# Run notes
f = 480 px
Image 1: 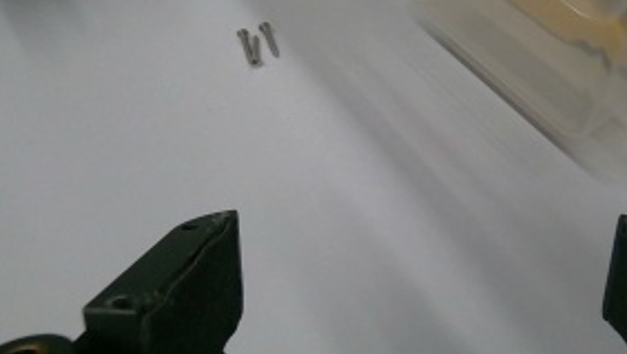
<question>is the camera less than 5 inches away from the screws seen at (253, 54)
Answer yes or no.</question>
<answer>no</answer>
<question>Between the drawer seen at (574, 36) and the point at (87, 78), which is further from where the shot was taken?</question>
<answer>the point at (87, 78)</answer>
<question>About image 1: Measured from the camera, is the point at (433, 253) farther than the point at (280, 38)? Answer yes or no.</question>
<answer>no</answer>
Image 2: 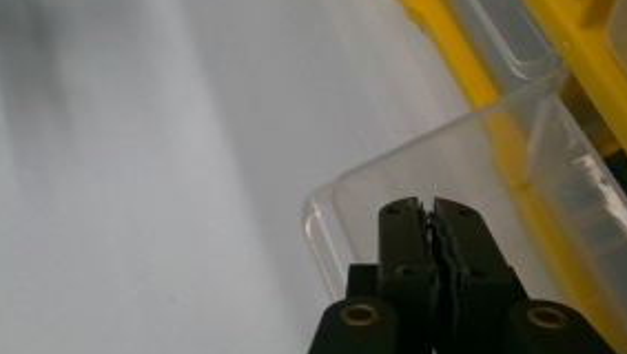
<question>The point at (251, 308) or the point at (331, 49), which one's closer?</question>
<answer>the point at (251, 308)</answer>
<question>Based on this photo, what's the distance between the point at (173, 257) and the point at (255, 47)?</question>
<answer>5.1 inches</answer>
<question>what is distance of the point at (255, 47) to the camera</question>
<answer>11.7 inches</answer>
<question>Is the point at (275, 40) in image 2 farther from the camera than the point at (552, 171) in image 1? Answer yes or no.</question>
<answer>yes</answer>
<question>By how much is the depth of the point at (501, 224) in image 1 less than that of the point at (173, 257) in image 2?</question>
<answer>2.7 inches</answer>
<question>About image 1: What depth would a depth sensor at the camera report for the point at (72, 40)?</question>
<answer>12.8 inches</answer>
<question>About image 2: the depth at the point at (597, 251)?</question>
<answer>6.8 inches</answer>
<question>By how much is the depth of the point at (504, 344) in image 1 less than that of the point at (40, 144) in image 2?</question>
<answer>5.9 inches</answer>
